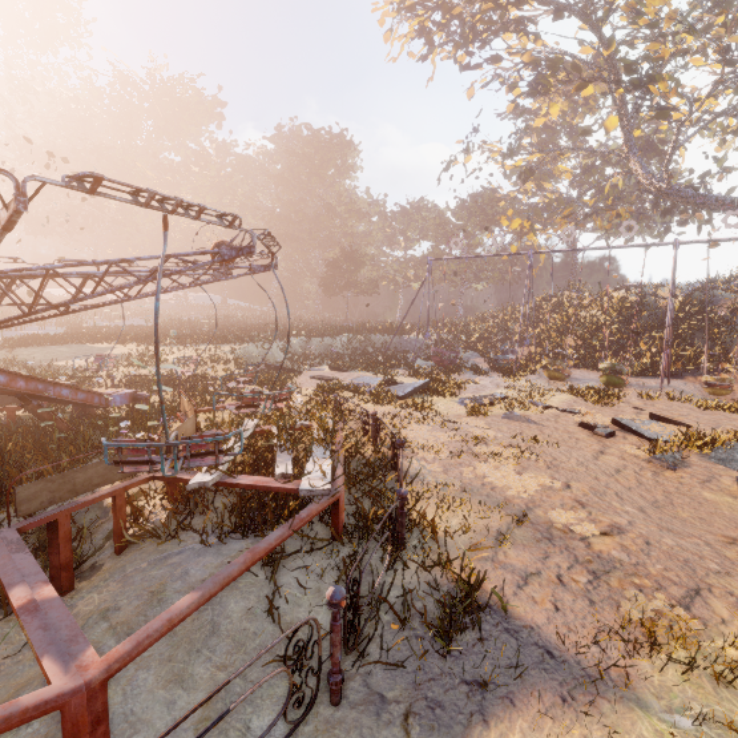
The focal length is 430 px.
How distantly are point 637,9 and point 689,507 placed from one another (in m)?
25.3

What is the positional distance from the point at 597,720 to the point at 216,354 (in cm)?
1884

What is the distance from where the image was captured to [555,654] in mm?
3782

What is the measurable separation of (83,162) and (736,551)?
65.0m

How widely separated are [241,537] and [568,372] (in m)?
18.8

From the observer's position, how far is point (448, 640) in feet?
13.4

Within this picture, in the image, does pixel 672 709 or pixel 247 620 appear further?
pixel 247 620

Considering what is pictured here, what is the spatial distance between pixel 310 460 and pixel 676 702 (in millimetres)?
4532

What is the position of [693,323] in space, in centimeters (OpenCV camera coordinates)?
(1762, -248, 2242)

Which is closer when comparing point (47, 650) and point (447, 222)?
point (47, 650)

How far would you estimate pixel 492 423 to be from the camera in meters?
12.3

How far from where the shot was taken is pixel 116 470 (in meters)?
5.58

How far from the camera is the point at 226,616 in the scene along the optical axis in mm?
4480

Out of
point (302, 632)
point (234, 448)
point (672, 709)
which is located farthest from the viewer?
point (234, 448)

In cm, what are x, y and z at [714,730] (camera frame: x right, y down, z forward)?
(251, 261, 314)

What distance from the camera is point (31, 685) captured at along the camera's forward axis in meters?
3.89

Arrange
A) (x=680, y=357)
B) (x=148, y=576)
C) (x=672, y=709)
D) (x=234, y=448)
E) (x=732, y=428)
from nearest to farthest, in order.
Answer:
(x=672, y=709), (x=148, y=576), (x=234, y=448), (x=732, y=428), (x=680, y=357)

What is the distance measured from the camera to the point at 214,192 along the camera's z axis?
67583 millimetres

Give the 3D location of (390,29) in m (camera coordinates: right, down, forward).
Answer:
(1.35, -21.06, 25.33)

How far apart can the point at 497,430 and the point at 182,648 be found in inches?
364

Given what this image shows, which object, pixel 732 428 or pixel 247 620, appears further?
pixel 732 428

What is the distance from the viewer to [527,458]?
857 centimetres

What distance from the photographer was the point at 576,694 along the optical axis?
3.42m
